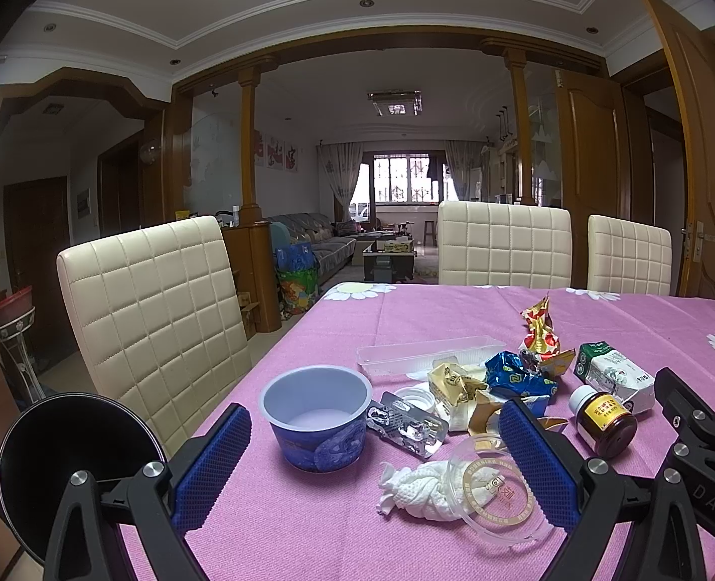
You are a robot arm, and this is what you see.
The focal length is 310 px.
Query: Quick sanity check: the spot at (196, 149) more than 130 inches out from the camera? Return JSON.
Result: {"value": false}
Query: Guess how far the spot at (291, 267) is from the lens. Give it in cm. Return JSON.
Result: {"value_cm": 269}
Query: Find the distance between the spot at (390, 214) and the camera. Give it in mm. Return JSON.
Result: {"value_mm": 5177}
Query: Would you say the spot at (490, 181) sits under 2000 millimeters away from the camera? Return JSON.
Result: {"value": false}
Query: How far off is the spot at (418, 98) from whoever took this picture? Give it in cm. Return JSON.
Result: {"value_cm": 346}
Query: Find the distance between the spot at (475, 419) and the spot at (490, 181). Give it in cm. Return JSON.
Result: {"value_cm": 529}
